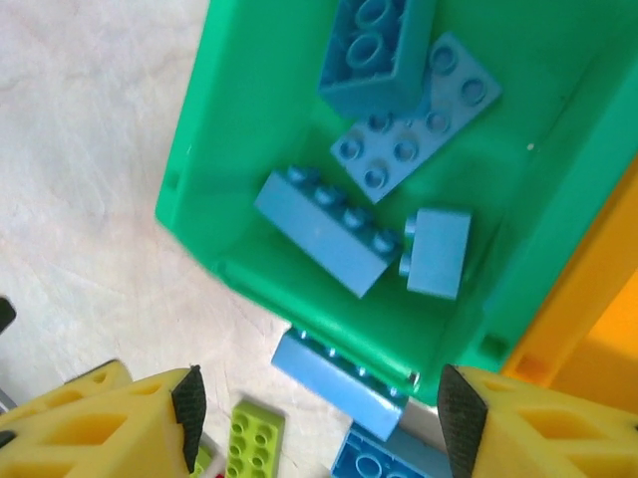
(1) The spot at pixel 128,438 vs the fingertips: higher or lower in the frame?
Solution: lower
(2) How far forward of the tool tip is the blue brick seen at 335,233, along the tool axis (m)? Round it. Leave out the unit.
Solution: 0.08
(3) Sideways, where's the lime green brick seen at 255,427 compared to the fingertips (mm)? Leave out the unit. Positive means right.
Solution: -36
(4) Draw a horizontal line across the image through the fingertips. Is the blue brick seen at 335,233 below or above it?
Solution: above
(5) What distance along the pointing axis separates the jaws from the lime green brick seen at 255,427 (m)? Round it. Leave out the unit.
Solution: 0.09
